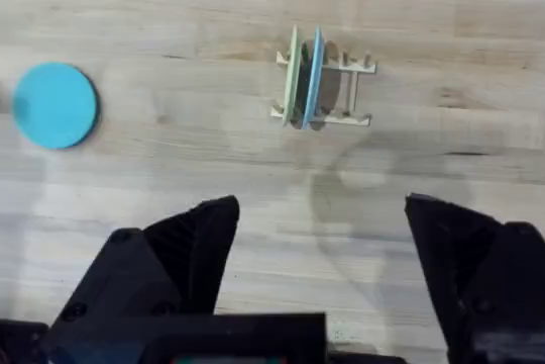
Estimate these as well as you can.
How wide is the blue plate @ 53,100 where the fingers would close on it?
11.7cm
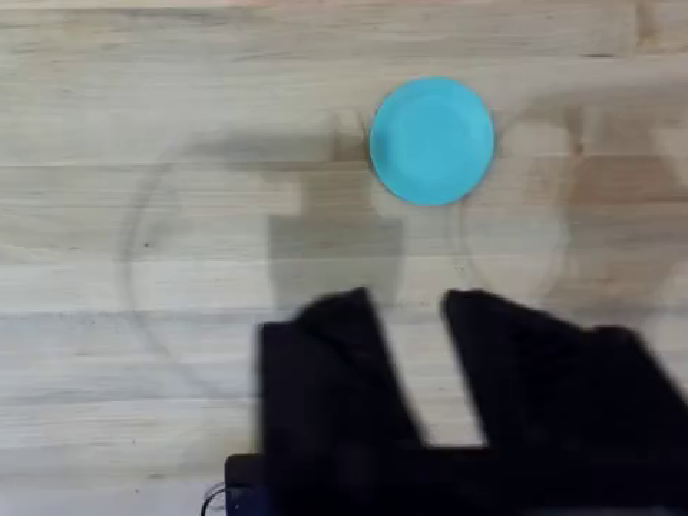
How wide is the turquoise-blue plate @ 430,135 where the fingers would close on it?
11.5cm
